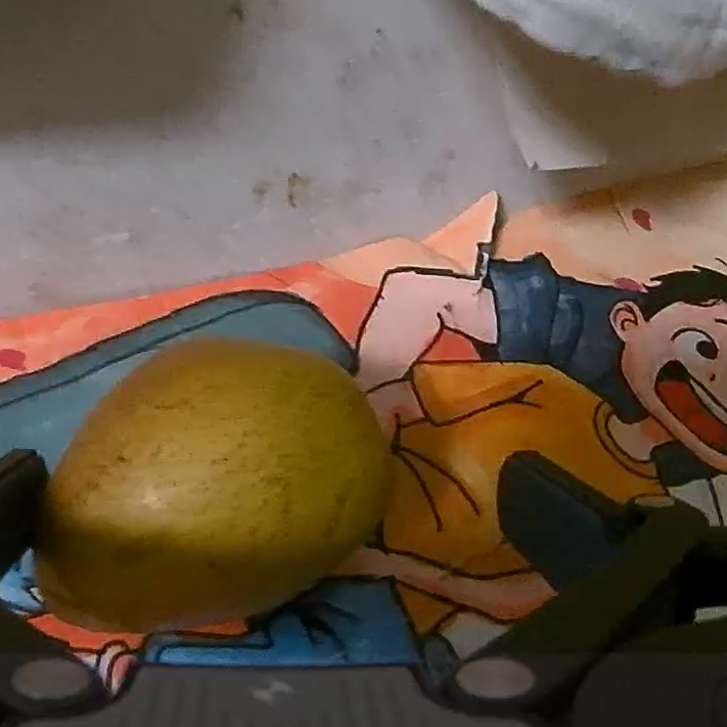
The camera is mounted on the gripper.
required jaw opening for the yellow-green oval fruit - 59mm.
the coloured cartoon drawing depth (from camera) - 213mm.
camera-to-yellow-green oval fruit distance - 115mm.
